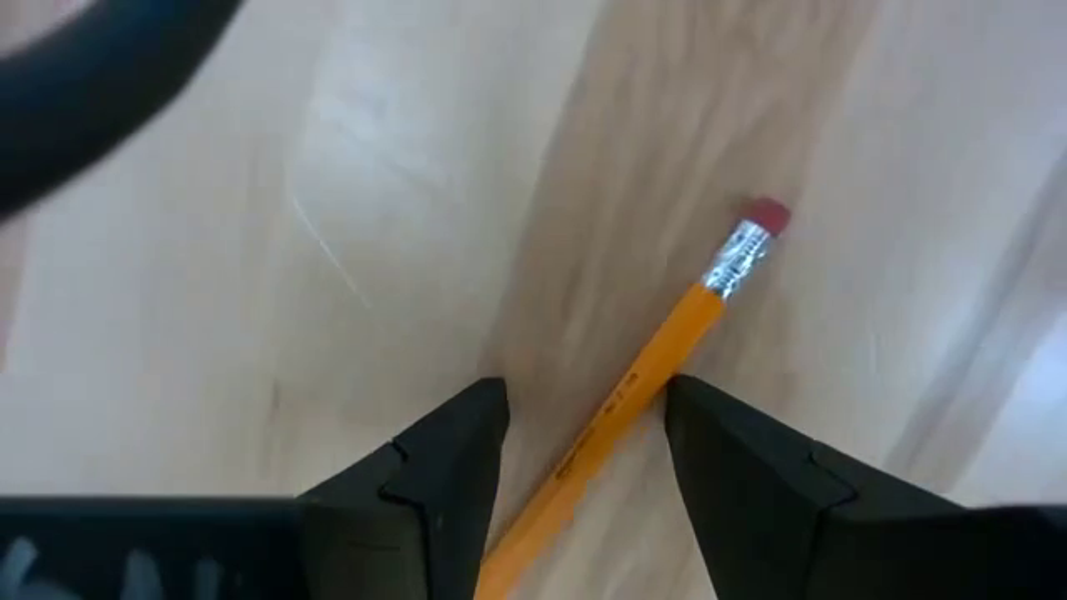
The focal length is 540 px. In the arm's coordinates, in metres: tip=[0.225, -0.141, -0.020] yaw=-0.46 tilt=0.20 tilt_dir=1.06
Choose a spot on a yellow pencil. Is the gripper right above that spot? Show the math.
Yellow pencil: pixel (667, 340)
Going straight down, the gripper lands at: (587, 400)
Offset right in the picture ~ 0.014 m
Offset up in the picture ~ 0.014 m
Picture right, in the arm's axes = (cos(yaw), sin(yaw)) = (cos(-0.46), sin(-0.46)) = (0.896, -0.444)
Picture up, in the arm's axes = (-sin(yaw), cos(yaw)) = (0.444, 0.896)
Move = offset right * picture right + offset up * picture up = 0.014 * (0.896, -0.444) + 0.014 * (0.444, 0.896) = (0.019, 0.006) m
Goal = tip + move = (0.225, -0.141) + (0.019, 0.006) = (0.244, -0.135) m
Length of the move = sqrt(0.019**2 + 0.006**2) = 0.01992 m
Lined up (within 0.02 m)? 0.01992 < 0.02, so yes
